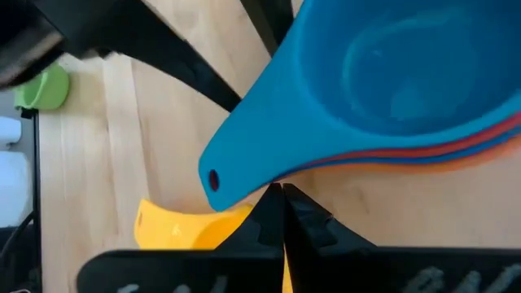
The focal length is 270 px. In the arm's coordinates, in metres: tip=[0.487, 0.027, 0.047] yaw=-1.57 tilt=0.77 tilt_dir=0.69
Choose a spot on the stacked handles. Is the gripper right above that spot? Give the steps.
Stacked handles: at (244, 174)
Where the gripper would land: (321, 195)
Error right in the picture ~ -0.013 m
Error up in the picture ~ 0.007 m
Picture right, in the arm's axes = (cos(yaw), sin(yaw)) = (cos(-1.57), sin(-1.57)) = (0.001, -1.000)
Picture up, in the arm's axes = (-sin(yaw), cos(yaw)) = (1.000, 0.001)
Move = error right * picture right + error up * picture up = -0.013 * (0.001, -1.000) + 0.007 * (1.000, 0.001) = (0.007, 0.013) m
Target = tip + move = (0.487, 0.027) + (0.007, 0.013) = (0.494, 0.040) m
Length of the move = sqrt(0.007**2 + 0.013**2) = 0.015 m
Lined up (within 0.02 m)? 0.015 < 0.02, so yes
